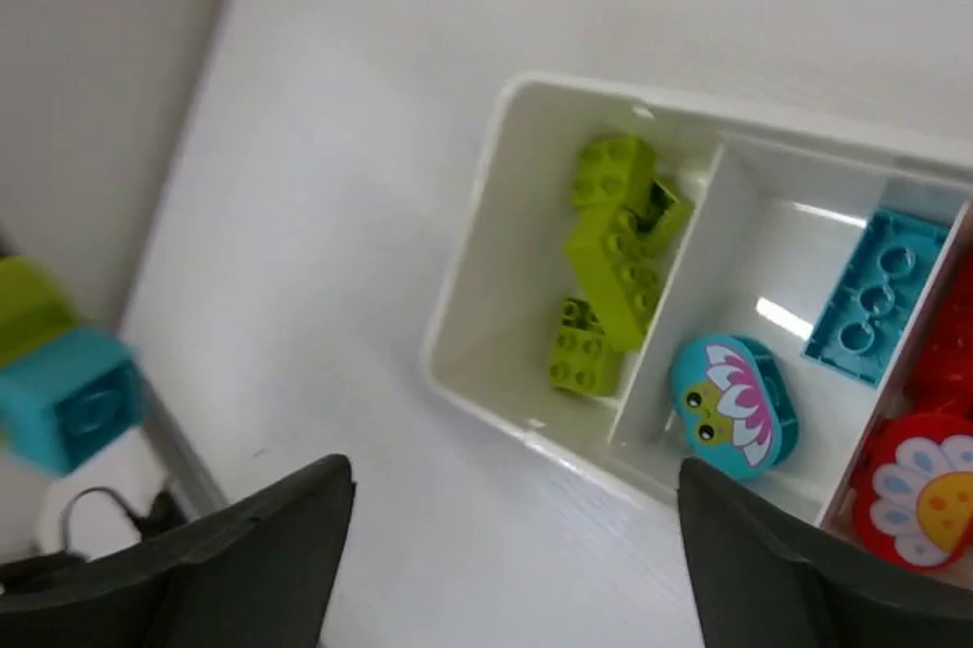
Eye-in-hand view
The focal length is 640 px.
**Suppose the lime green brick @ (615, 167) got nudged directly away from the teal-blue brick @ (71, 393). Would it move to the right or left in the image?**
right

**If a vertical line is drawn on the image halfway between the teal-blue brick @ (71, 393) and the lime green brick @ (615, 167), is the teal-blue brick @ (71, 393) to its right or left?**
left

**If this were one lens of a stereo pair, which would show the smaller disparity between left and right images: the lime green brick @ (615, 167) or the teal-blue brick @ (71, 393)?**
the lime green brick

